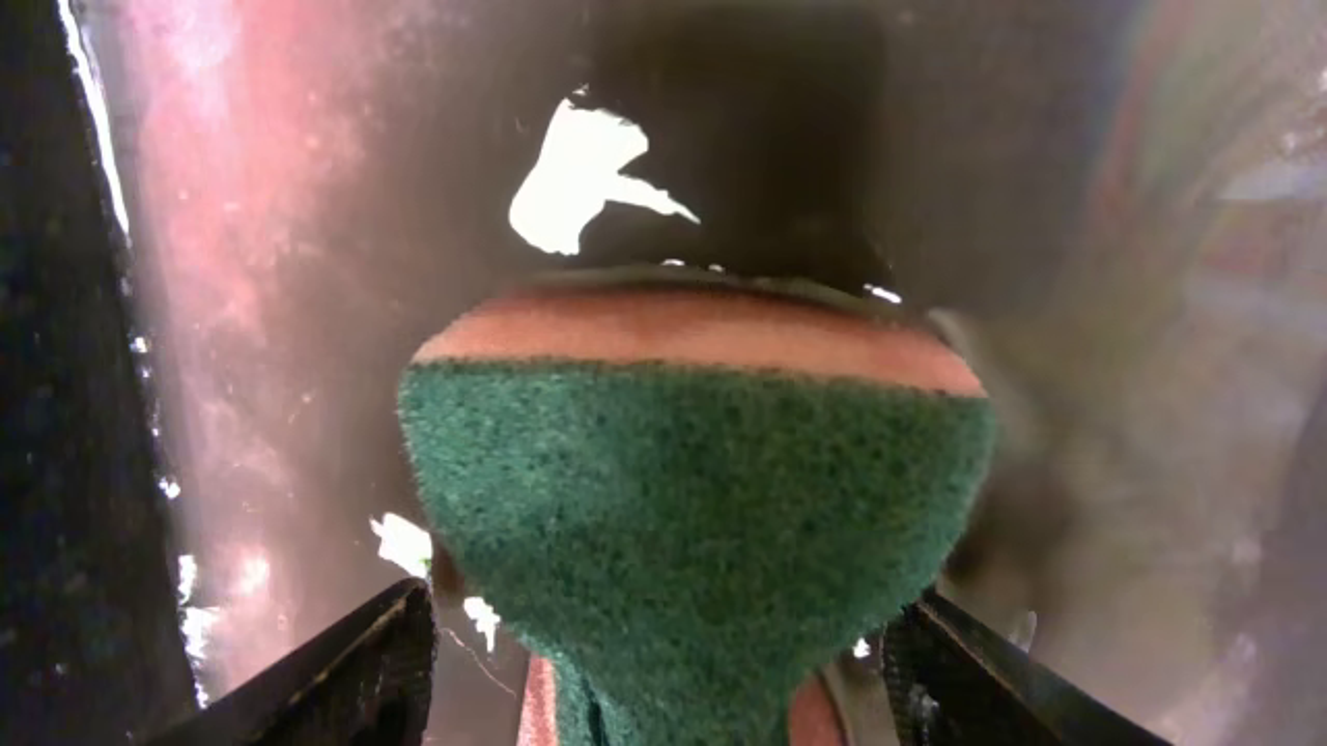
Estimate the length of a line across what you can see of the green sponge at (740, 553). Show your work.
Physical size: about 4.8 cm
Edges: (450, 553), (946, 553)
Size in the image = 946 - 450 = 496 px
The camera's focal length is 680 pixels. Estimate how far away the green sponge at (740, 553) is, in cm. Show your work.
Depth = focal length * physical size / size in the image = 680 * 4.8 / 496 = 6.6 cm
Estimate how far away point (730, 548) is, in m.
0.061
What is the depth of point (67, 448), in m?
0.085
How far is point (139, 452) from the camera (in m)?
0.094
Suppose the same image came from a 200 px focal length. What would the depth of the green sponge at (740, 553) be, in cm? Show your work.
Depth = focal length * physical size / size in the image = 200 * 4.8 / 496 = 1.9 cm
